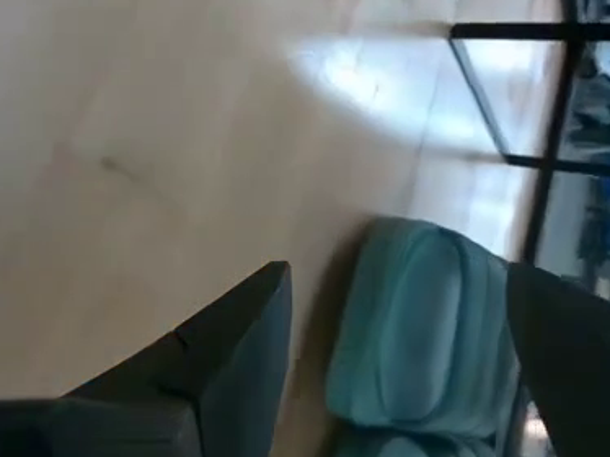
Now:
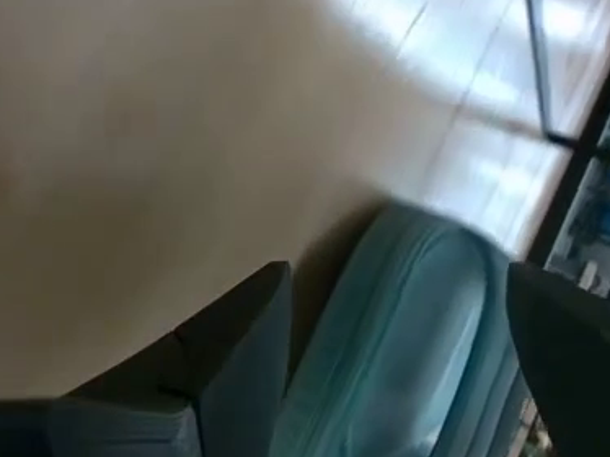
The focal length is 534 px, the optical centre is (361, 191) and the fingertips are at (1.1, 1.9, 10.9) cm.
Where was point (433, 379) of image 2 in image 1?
[437, 349]
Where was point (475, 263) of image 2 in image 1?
[454, 253]
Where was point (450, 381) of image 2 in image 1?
[452, 340]
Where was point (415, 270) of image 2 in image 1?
[409, 264]
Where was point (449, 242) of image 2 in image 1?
[432, 241]
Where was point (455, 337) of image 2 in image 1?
[450, 311]
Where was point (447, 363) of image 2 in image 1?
[445, 332]
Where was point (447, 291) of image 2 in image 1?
[441, 280]
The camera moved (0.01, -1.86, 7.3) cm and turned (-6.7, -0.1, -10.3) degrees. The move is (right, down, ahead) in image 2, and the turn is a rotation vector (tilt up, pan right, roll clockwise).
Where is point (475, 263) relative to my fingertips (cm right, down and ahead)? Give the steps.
In image 1: (454, 253)
Lens distortion: small
With the camera's turn undone = (454, 253) rotated by (6.7, 0.1, 10.3) degrees = (447, 206)
Disparity in y = 206 − 263 = -57 px
Pixels from centre = 206 − 191 = 15 px
Depth = (focal length × move down − pixels from centre × move ahead) ÷ disparity = (534 × (-1.86) − 15 × 7.3) ÷ (-57) = (-993.24 − 109.5) ÷ (-57) = -1102.74 ÷ (-57) = 19.3 cm
Right of the camera = (x − centre x) × depth ÷ focal length = (475 − 361) × 19.3 ÷ 534 = 4.1 cm
Down from the camera = (y − centre y) × depth ÷ focal length = (263 − 191) × 19.3 ÷ 534 = 2.6 cm
Offset = (right, down, depth) − fingertips = (4.1, 2.6, 19.3) − (1.1, 1.9, 10.9) = (3.0, 0.7, 8.4) cm
Between the fingers? no
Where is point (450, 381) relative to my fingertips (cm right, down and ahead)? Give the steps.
In image 1: (452, 340)
Lens distortion: small
With the camera's turn undone = (452, 340) rotated by (6.7, 0.1, 10.3) degrees = (429, 288)
Disparity in y = 288 − 381 = -93 px
Pixels from centre = 288 − 191 = 97 px
Depth = (focal length × move down − pixels from centre × move ahead) ÷ disparity = (534 × (-1.86) − 97 × 7.3) ÷ (-93) = (-993.24 − 708.1) ÷ (-93) = -1701.34 ÷ (-93) = 18.3 cm
Right of the camera = (x − centre x) × depth ÷ focal length = (450 − 361) × 18.3 ÷ 534 = 3.1 cm
Down from the camera = (y − centre y) × depth ÷ focal length = (381 − 191) × 18.3 ÷ 534 = 6.5 cm
Offset = (right, down, depth) − fingertips = (3.1, 6.5, 18.3) − (1.1, 1.9, 10.9) = (2.0, 4.6, 7.4) cm
Between the fingers? no
